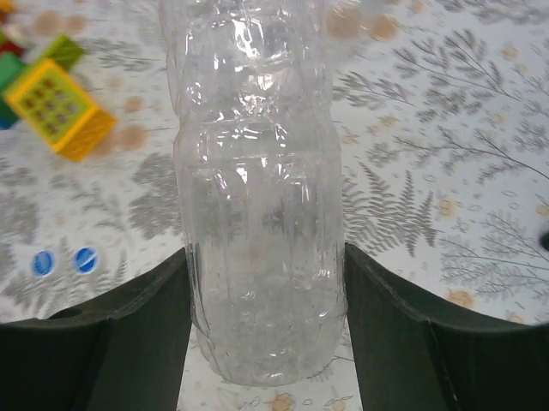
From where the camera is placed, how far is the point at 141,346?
82 mm

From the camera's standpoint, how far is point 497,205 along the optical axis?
0.949 feet

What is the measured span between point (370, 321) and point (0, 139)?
1.533 feet

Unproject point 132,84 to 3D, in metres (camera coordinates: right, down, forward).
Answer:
(-0.159, -0.140, 0.375)

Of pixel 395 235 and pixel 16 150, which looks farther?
pixel 16 150

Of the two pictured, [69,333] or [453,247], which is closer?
[69,333]

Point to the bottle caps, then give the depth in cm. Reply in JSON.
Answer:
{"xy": [84, 259], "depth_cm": 32.7}

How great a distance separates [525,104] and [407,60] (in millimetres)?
113

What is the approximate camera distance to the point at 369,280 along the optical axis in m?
0.103

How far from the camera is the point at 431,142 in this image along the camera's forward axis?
12.15 inches

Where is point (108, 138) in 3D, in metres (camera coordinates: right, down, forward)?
(-0.182, -0.078, 0.366)

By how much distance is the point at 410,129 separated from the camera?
0.314m

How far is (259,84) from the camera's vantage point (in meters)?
0.142

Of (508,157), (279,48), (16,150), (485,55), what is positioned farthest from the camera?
(16,150)

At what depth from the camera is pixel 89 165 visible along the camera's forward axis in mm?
364

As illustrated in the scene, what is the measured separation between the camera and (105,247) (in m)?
0.342

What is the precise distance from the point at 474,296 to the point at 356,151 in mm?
162

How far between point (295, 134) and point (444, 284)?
8.46 inches
